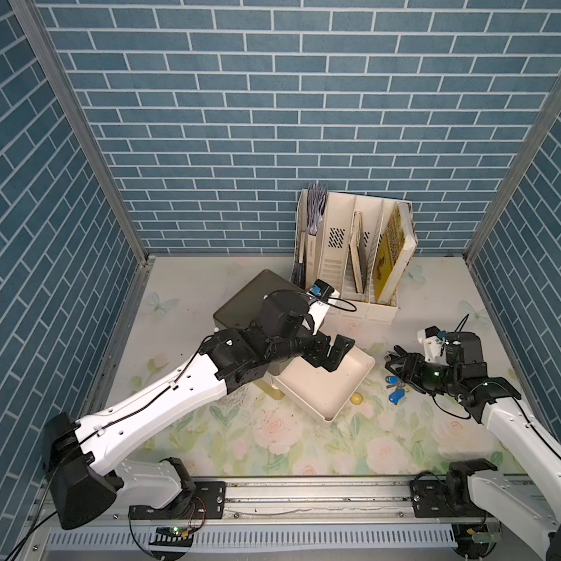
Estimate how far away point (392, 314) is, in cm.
101.8
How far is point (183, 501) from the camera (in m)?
0.645
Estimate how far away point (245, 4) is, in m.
0.715
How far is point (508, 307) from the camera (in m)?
1.064
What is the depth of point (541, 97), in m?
0.863
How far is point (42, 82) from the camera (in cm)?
78.0
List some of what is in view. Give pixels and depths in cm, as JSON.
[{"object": "yellow cover book", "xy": [400, 243], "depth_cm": 91.6}, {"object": "blue spine book", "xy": [315, 216], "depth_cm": 90.1}]
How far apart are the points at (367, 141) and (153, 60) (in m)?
0.562
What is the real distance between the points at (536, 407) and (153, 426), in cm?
99.5
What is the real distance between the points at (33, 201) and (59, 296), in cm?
22.6
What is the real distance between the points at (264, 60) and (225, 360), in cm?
69.6
